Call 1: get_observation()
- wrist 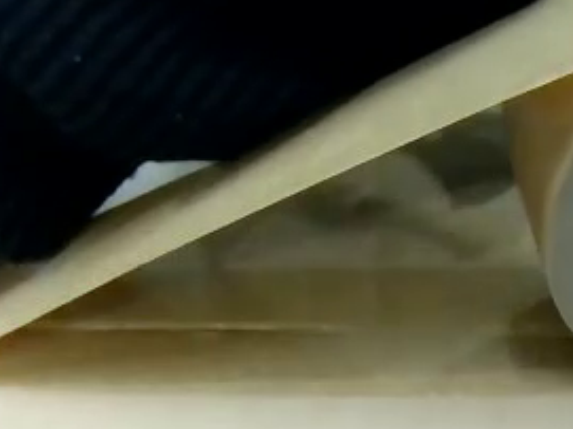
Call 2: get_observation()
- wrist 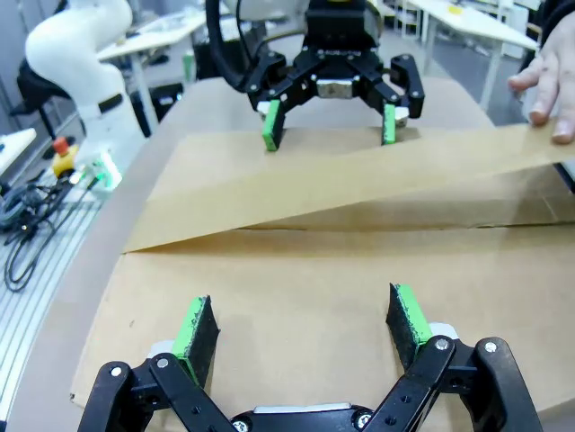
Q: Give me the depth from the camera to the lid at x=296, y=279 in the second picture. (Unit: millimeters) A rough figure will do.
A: 161
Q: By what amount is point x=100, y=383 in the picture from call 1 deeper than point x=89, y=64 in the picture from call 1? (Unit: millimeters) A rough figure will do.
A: 39
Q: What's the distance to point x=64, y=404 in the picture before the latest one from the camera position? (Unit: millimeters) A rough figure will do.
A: 187
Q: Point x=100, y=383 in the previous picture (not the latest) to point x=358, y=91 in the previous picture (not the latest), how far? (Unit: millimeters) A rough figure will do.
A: 99
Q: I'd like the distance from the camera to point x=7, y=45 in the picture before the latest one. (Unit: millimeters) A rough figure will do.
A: 152
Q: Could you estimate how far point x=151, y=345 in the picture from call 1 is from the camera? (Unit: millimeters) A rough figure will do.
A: 201
